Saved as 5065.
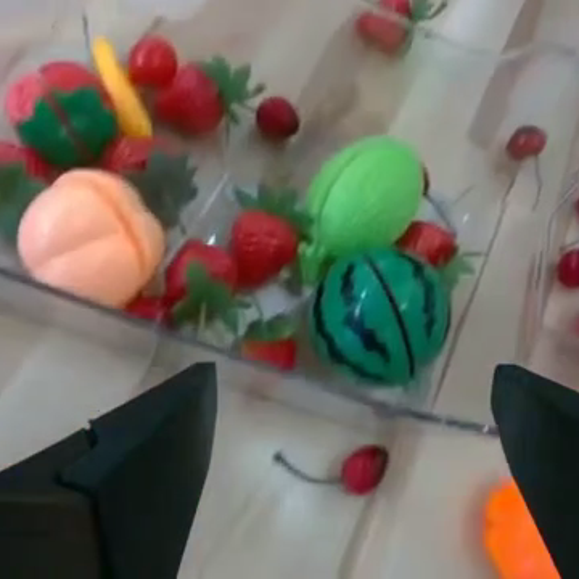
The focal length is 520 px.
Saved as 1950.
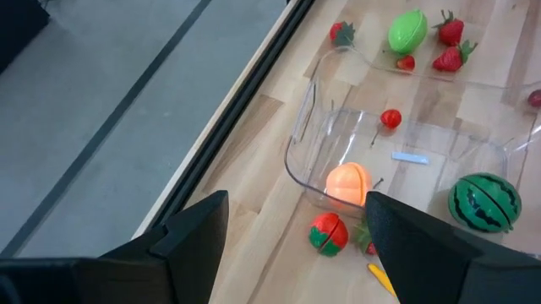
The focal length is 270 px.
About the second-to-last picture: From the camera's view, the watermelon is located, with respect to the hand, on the right.
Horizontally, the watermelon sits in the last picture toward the right.
